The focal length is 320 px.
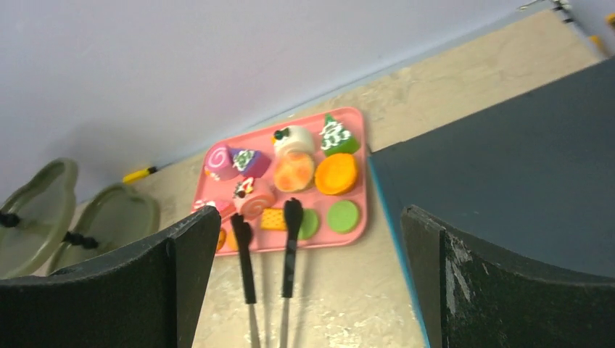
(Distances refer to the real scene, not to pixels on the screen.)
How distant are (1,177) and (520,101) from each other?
965mm

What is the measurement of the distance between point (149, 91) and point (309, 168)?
31.8 cm

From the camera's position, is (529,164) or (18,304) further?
(529,164)

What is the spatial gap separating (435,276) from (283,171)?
0.36 meters

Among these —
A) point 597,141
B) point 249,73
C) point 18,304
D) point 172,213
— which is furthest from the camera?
point 172,213

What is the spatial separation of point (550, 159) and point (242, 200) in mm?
363

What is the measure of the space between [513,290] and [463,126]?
331mm

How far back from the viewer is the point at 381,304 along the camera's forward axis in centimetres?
34.8

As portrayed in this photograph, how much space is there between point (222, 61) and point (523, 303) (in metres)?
0.52

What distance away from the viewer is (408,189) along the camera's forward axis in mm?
350

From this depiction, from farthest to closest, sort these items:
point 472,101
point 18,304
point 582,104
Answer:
1. point 472,101
2. point 582,104
3. point 18,304

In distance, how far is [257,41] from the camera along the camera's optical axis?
18.81 inches

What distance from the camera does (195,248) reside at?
0.12 metres

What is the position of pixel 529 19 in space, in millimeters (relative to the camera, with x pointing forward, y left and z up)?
(439, -304, 226)

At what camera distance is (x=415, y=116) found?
444 mm

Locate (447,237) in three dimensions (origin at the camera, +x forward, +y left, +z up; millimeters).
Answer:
(96, -41, -18)

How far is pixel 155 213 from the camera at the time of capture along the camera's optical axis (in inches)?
22.88

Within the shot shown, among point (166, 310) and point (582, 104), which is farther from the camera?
point (582, 104)

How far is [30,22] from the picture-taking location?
42.4cm

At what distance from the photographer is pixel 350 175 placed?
41.1 centimetres

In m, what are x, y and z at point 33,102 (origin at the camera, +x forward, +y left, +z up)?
(0.529, 0.476, 0.131)

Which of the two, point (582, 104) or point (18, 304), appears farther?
point (582, 104)

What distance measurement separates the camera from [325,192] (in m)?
0.42
